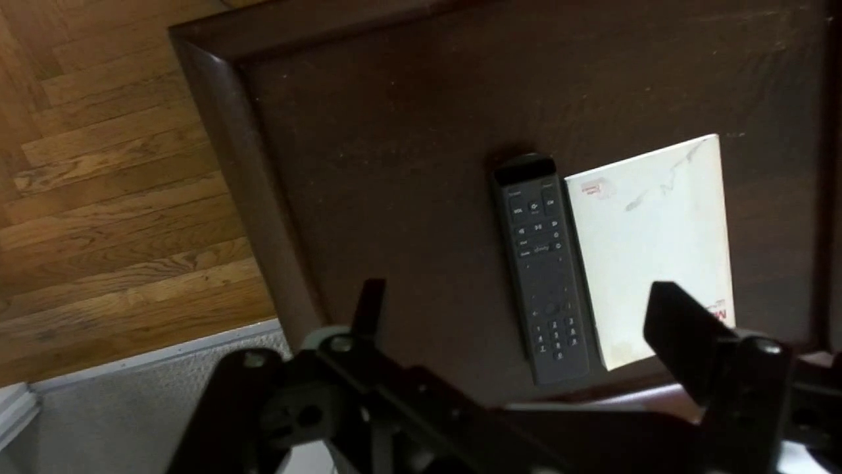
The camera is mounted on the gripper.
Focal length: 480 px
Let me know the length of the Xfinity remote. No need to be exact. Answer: About 192 mm
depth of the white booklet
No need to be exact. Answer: About 400 mm
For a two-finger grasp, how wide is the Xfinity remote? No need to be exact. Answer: About 51 mm
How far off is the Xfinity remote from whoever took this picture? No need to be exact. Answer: About 368 mm
